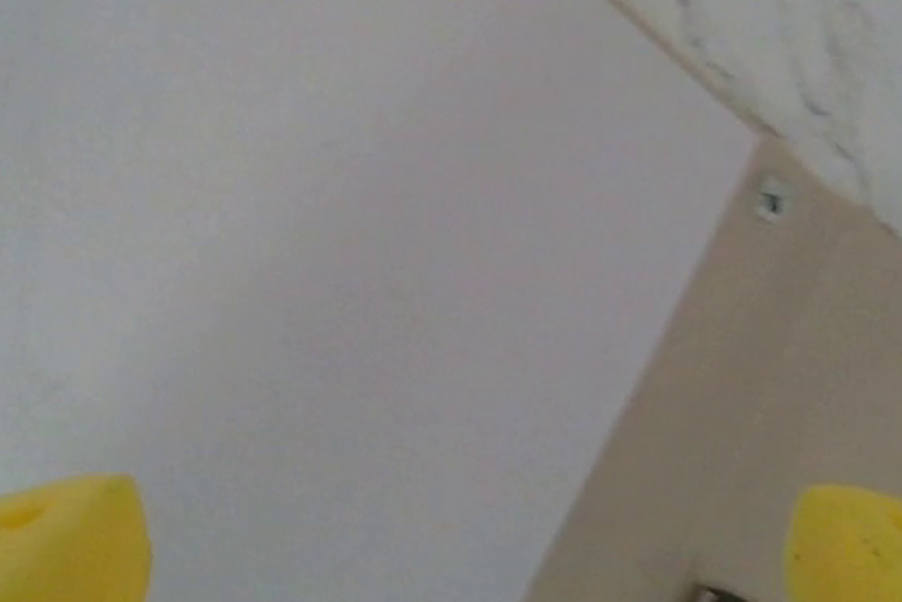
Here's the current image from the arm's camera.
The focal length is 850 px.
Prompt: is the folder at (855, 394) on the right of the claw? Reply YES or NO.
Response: YES.

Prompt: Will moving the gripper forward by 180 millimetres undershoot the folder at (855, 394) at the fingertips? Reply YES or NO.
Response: NO.

